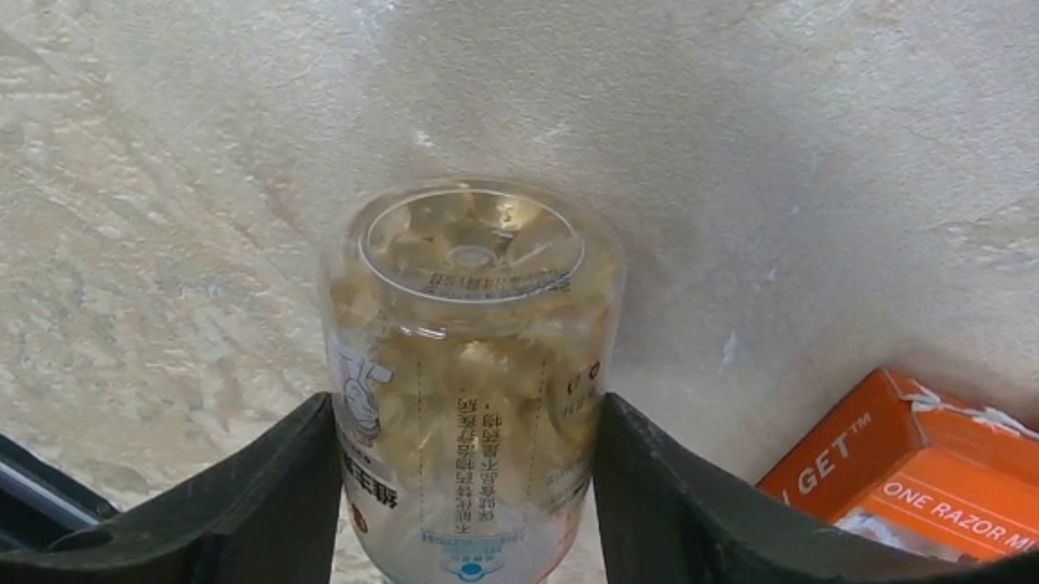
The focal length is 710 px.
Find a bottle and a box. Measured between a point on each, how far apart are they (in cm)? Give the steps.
Bottle: at (471, 292), depth ≈ 10.8 cm
Box: at (917, 471), depth ≈ 13.6 cm
Offset across the image ≈ 9.2 cm
Depth offset = 13.6 − 10.8 = 2.8 cm
Straight-line distance = √(offset across the image² + depth offset²) = √(9.2² + 2.8²) = 9.6 cm
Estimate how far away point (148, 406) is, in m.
0.188
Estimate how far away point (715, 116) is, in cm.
12.5
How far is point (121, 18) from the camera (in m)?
0.128
